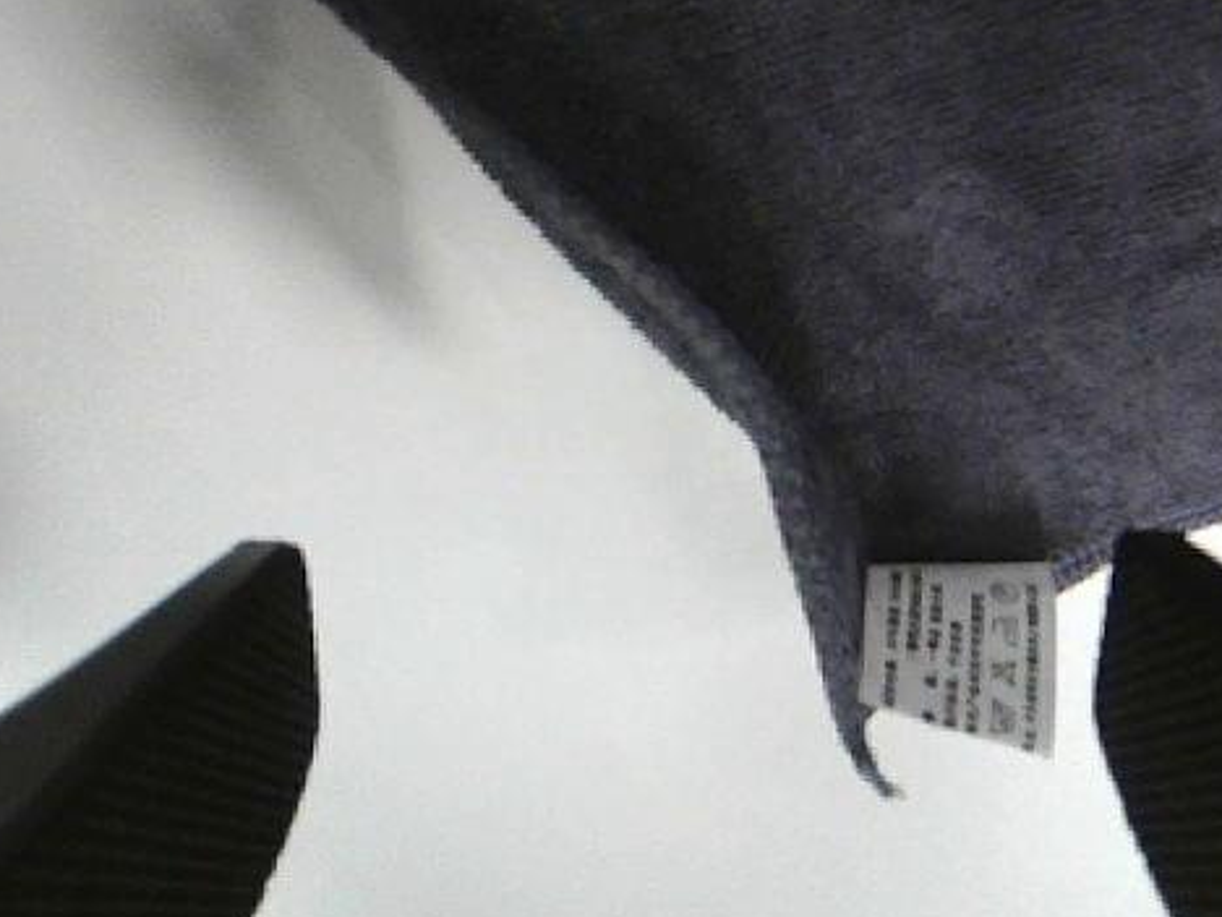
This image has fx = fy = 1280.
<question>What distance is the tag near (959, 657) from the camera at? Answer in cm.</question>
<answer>About 17.4cm.</answer>
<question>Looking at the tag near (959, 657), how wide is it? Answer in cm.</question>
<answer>About 2.5cm.</answer>
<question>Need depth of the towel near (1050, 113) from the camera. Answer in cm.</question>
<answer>About 15.3cm.</answer>
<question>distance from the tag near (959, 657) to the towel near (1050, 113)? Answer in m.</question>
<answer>About 0.074m.</answer>
